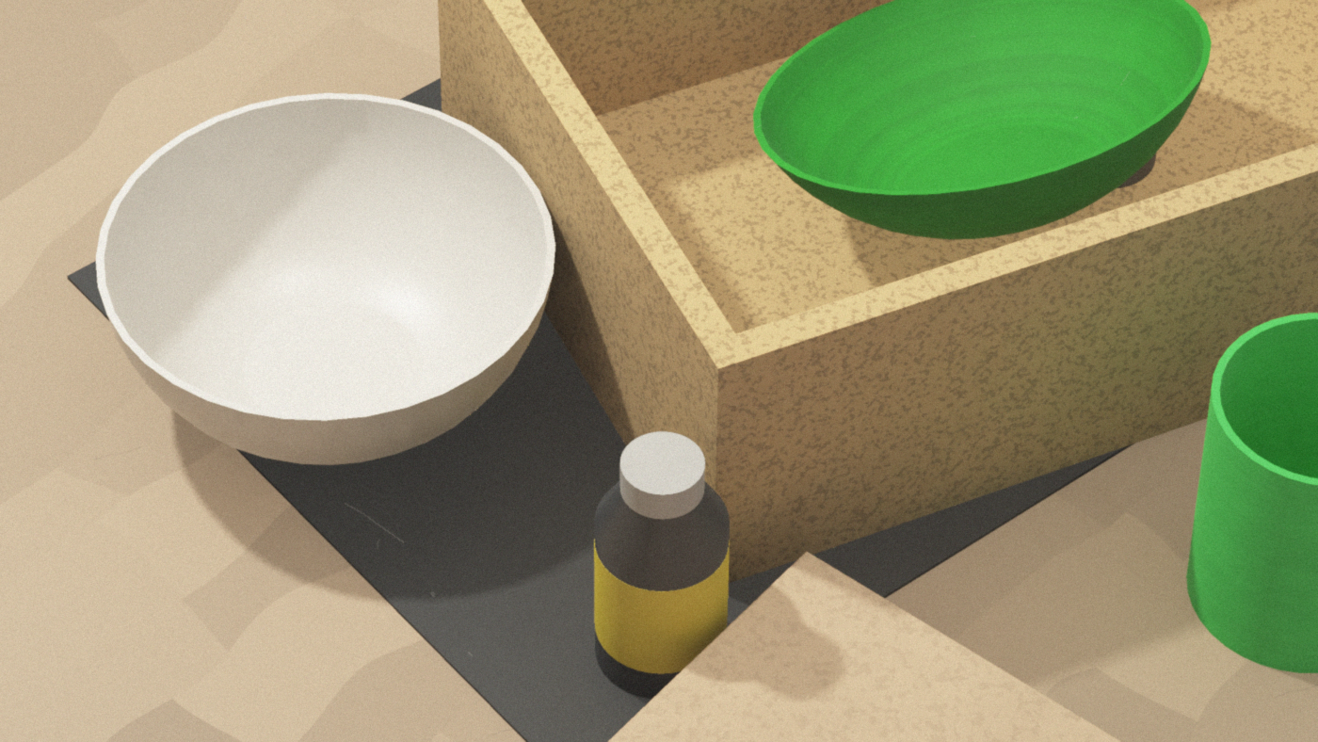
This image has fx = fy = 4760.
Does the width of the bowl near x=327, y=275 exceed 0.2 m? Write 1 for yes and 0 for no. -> 0
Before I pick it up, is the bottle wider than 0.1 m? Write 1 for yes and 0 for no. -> 0
